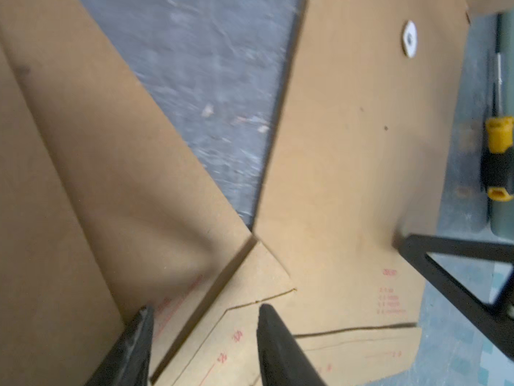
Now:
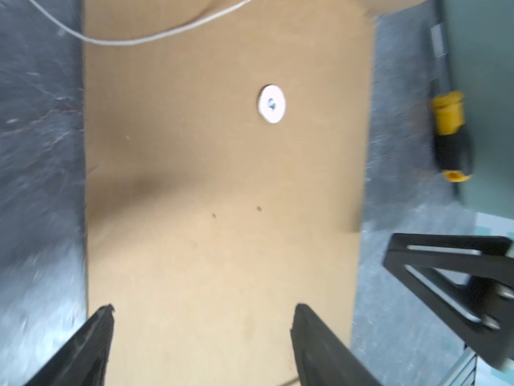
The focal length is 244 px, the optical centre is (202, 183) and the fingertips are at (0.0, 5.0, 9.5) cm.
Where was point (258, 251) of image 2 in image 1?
[378, 169]
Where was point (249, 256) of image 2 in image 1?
[373, 169]
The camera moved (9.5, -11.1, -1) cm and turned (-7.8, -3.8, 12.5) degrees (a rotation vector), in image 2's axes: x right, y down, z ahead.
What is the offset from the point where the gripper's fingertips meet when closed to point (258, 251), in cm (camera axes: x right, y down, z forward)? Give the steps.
Match in image 1: (378, 169)
Lens distortion: small
Without the rotation = (378, 169) rotated by (7.8, 3.8, -12.5) degrees = (398, 91)
Disparity in y = 91 - 251 = -160 px
Pixels from centre = 91 - 183 = -92 px
Depth = (focal length · move down - pixels from centre · move ahead) / disparity = (244 · (-11.1) - (-92) · (-1)) / (-160) = (-2708.4 - 92) / (-160) = -2800.4 / (-160) = 17.5 cm
Right of the camera ≈ 4.0 cm
Down from the camera ≈ 4.6 cm
From the fingertips = (right, down, depth) - fingertips = (4.0, 4.6, 17.5) - (0.0, 5.0, 9.5) = (4.0, -0.4, 8.0) cm
Between the fingers? no
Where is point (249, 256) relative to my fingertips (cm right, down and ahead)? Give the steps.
Match in image 1: (373, 169)
Lens distortion: small
Without the rotation = (373, 169) rotated by (7.8, 3.8, -12.5) degrees = (392, 92)
Disparity in y = 92 - 256 = -164 px
Pixels from centre = 92 - 183 = -91 px
Depth = (focal length · move down - pixels from centre · move ahead) / disparity = (244 · (-11.1) - (-91) · (-1)) / (-164) = (-2708.4 - 91) / (-164) = -2799.4 / (-164) = 17.1 cm
Right of the camera ≈ 3.3 cm
Down from the camera ≈ 4.8 cm
From the fingertips = (right, down, depth) - fingertips = (3.3, 4.8, 17.1) - (0.0, 5.0, 9.5) = (3.3, -0.2, 7.6) cm
Between the fingers? no
